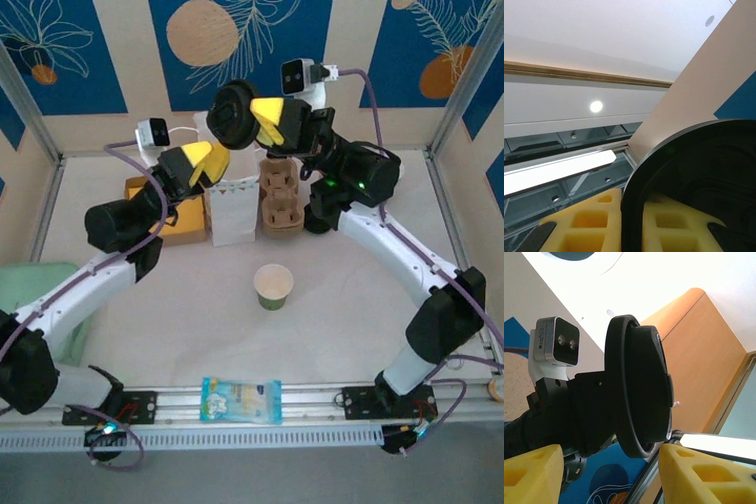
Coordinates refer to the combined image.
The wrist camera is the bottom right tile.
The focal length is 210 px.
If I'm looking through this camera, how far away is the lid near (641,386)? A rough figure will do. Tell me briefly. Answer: Roughly 14 cm from the viewpoint.
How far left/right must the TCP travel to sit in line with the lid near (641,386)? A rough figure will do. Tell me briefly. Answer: Something like 2 cm to the right.
